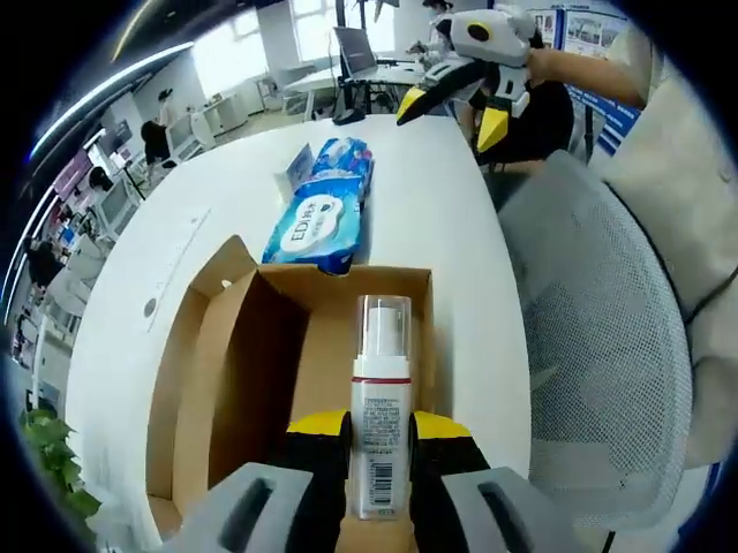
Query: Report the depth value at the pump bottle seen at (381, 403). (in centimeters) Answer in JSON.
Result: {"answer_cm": 9.9}
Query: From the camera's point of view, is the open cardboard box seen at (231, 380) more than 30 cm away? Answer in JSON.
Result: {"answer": false}
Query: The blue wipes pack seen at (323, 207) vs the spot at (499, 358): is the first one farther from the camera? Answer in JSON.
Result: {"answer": true}
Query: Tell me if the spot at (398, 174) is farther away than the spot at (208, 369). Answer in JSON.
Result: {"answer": true}
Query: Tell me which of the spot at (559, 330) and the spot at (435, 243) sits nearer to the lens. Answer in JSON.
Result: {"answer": "spot at (559, 330)"}
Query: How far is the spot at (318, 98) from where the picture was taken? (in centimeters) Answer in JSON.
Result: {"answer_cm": 159.1}
